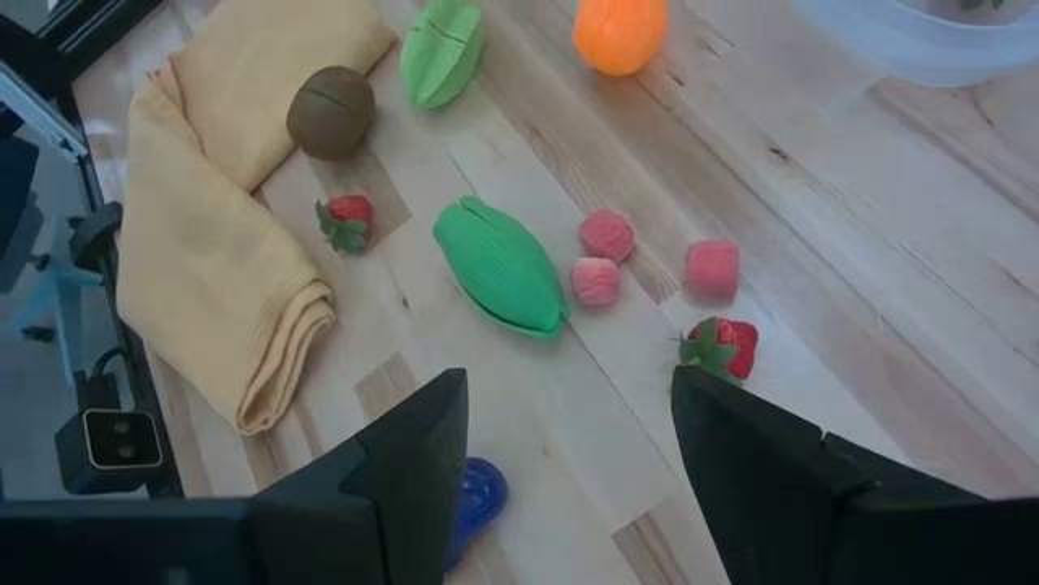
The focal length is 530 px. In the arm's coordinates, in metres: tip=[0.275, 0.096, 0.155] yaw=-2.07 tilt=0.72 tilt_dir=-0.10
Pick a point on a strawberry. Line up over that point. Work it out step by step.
Strawberry: at (719, 346)
Spot straight below the gripper: (652, 427)
Error right in the image ~ 0.036 m
Error up in the image ~ 0.033 m
Image right, in the arm's axes = (cos(yaw), sin(yaw)) = (cos(-2.07), sin(-2.07)) = (-0.479, -0.878)
Image up, in the arm's axes = (-sin(yaw), cos(yaw)) = (0.878, -0.479)
Move = error right * image right + error up * image up = 0.036 * (-0.479, -0.878) + 0.033 * (0.878, -0.479) = (0.012, -0.047) m
Goal = tip + move = (0.275, 0.096) + (0.012, -0.047) = (0.287, 0.049) m
Length of the move = sqrt(0.012**2 + (-0.047)**2) = 0.049 m
Lined up to begin with (within 0.02 m)? 0.049 >= 0.02, so no
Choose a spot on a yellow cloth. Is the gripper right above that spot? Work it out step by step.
Yellow cloth: at (224, 294)
Spot straight below the gripper: (652, 427)
Error right in the image ~ -0.278 m
Error up in the image ~ 0.091 m
Image right, in the arm's axes = (cos(yaw), sin(yaw)) = (cos(-2.07), sin(-2.07)) = (-0.479, -0.878)
Image up, in the arm's axes = (-sin(yaw), cos(yaw)) = (0.878, -0.479)
Move = error right * image right + error up * image up = -0.278 * (-0.479, -0.878) + 0.091 * (0.878, -0.479) = (0.213, 0.200) m
Goal = tip + move = (0.275, 0.096) + (0.213, 0.200) = (0.488, 0.296) m
Length of the move = sqrt(0.213**2 + 0.200**2) = 0.292 m
Lined up (within 0.02 m)? 0.292 >= 0.02, so no
